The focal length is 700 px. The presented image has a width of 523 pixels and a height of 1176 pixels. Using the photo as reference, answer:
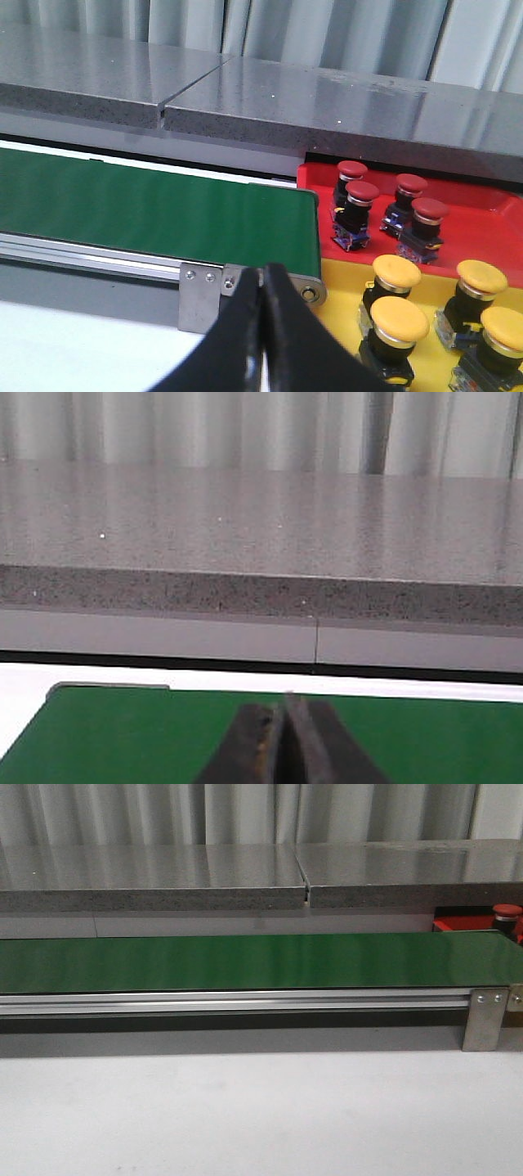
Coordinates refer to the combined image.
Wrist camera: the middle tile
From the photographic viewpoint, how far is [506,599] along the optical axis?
0.606 meters

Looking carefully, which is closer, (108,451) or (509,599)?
(509,599)

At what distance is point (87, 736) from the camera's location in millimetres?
407

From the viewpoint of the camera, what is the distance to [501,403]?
1.012 meters

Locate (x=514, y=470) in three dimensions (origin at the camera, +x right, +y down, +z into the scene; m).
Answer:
(0.389, -0.182, 1.071)

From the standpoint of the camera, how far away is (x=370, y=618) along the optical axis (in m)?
0.623

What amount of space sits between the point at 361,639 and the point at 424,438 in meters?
0.514

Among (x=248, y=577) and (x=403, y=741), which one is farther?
(x=248, y=577)

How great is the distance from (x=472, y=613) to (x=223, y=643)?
228 millimetres

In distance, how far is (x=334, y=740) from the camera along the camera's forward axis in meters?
0.103

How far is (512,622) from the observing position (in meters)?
0.613

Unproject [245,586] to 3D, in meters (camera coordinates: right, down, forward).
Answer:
(-0.014, -0.001, 0.622)

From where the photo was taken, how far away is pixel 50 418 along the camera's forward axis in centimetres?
108.7

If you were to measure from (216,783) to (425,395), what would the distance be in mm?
1009

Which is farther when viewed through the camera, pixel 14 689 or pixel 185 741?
pixel 14 689

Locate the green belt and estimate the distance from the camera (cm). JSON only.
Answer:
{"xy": [422, 769], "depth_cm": 37.7}

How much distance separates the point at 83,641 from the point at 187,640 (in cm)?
9.8

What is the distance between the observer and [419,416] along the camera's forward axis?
1.029 m
